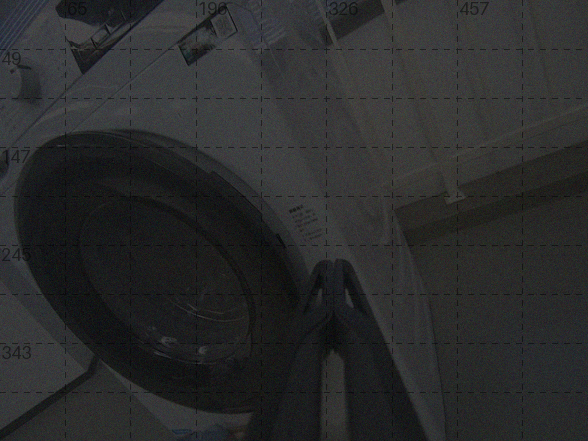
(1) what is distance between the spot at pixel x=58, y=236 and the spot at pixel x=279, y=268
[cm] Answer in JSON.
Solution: {"estimate_cm": 37.3}
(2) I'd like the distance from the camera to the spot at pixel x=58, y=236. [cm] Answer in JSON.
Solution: {"estimate_cm": 49.8}
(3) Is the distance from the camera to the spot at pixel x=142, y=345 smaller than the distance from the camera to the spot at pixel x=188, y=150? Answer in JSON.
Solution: {"estimate": false}
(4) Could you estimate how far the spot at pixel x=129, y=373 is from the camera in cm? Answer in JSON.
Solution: {"estimate_cm": 56.4}
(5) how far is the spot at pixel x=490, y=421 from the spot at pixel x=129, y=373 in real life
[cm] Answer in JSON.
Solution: {"estimate_cm": 62.6}
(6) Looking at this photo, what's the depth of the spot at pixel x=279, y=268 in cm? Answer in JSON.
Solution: {"estimate_cm": 35.8}
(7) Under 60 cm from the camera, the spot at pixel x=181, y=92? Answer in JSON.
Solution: {"estimate": true}
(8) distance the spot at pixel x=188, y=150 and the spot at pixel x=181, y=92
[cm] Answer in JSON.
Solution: {"estimate_cm": 6.2}
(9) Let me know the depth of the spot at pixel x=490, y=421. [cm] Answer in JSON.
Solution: {"estimate_cm": 47.1}
